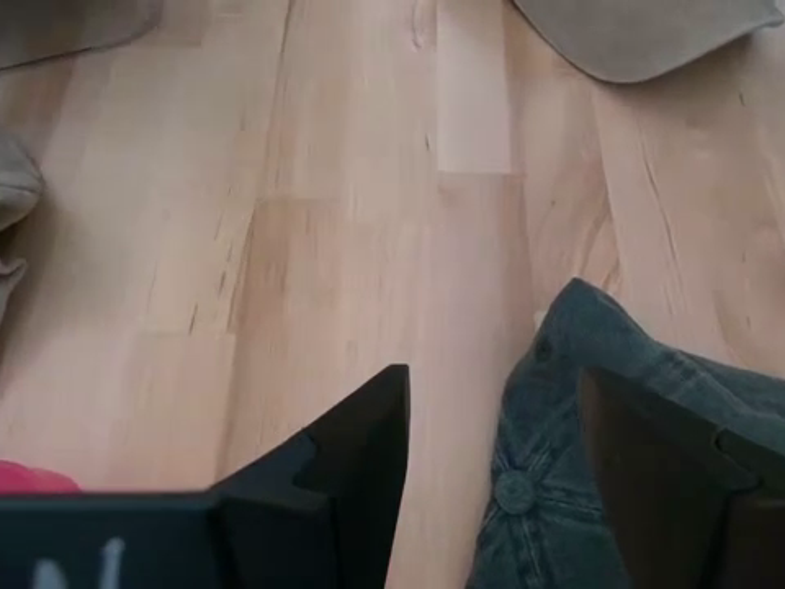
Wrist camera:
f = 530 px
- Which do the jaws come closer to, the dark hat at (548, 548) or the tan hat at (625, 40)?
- the dark hat
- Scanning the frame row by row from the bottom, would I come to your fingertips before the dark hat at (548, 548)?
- no
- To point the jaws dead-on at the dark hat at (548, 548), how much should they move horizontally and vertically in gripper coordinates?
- right by 2.9 cm / down by 10.8 cm
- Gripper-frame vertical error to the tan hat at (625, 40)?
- up by 9.3 cm
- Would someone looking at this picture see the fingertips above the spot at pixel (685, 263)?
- no
